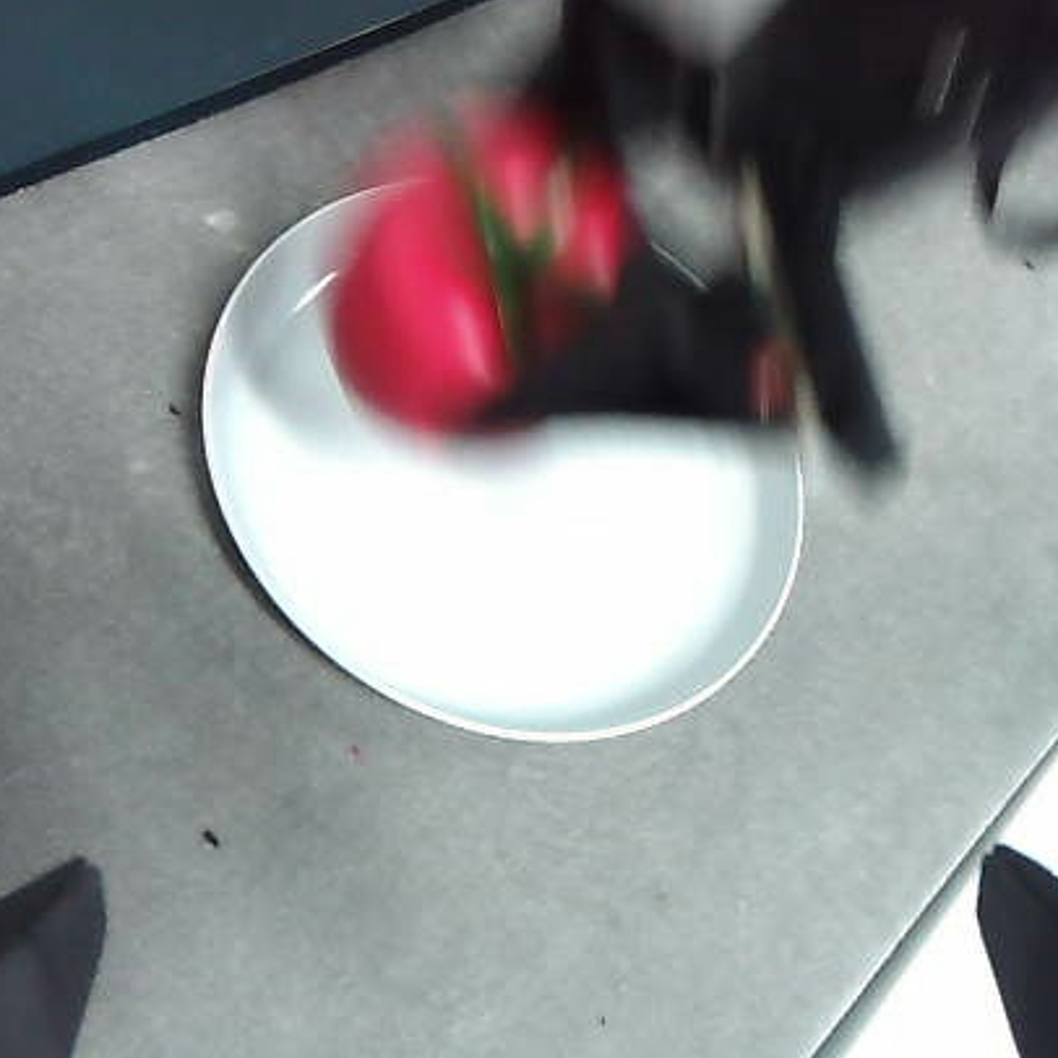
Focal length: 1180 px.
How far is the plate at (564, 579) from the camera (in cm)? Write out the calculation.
True size ≈ 18.0 cm
Edge pixels: (213, 350), (749, 656)
Apparent size = √((749 - 213)² + (656 - 350)²) = 617 px
Distance from the camera = focal length · true size / apparent size = 1180 · 18.0 / 617 = 34.4 cm
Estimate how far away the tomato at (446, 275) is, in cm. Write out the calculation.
True size ≈ 6.9 cm
Edge pixels: (345, 377), (573, 149)
Apparent size = √((573 - 345)² + (377 - 149)²) = 322 px
Distance from the camera = focal length · true size / apparent size = 1180 · 6.9 / 322 = 25.3 cm
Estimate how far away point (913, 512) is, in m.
0.422
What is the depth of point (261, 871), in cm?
30.2
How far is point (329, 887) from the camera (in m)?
0.307
